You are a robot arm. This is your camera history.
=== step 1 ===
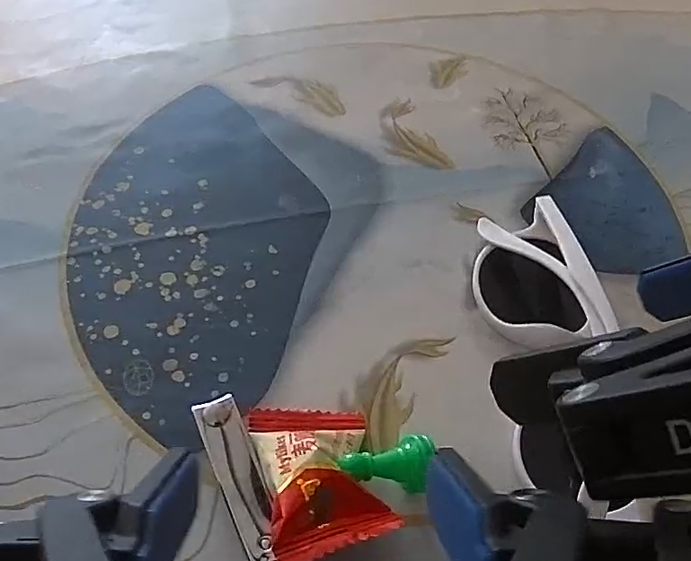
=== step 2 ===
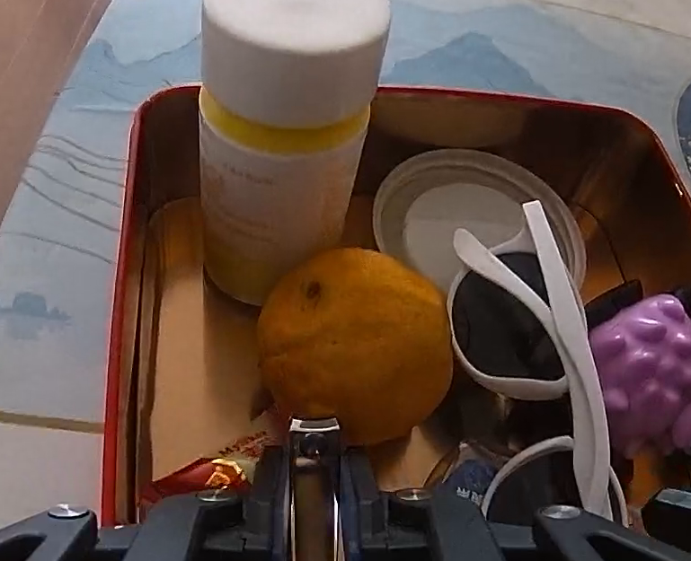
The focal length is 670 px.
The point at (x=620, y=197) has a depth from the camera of 24.4 centimeters.
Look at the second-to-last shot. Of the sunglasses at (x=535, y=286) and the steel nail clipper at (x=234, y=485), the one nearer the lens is the steel nail clipper.
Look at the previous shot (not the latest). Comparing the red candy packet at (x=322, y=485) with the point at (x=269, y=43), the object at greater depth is the point at (x=269, y=43).
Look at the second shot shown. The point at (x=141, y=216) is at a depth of 19.8 centimeters.
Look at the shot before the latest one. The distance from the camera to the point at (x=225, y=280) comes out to 23.1 centimeters.
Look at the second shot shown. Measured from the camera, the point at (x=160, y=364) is 20.8 centimeters away.
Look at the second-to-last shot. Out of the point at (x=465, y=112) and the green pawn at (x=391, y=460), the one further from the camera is the point at (x=465, y=112).
